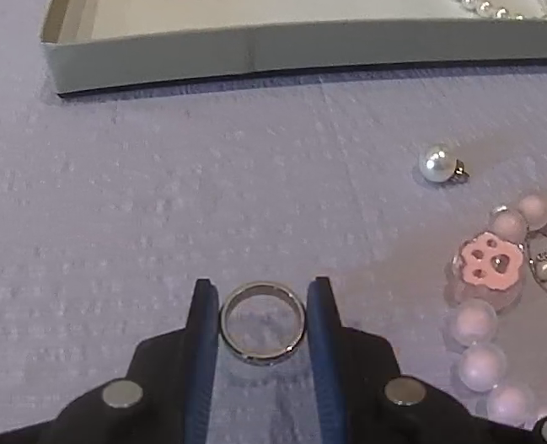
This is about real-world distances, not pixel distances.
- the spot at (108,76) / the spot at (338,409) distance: 6.3 inches
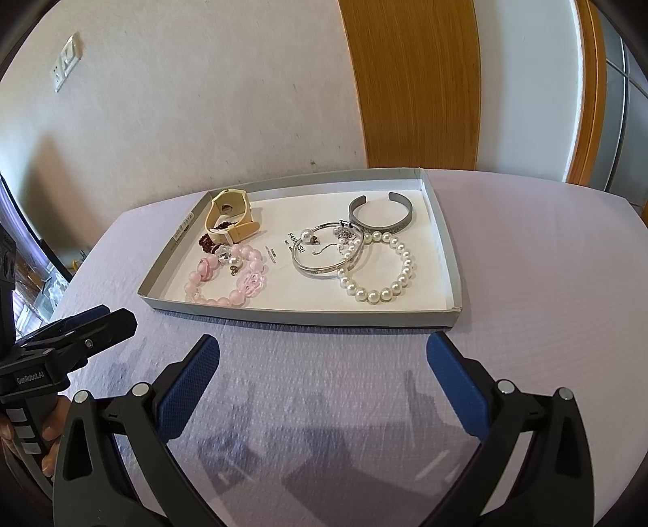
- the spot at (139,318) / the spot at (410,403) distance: 11.2 inches
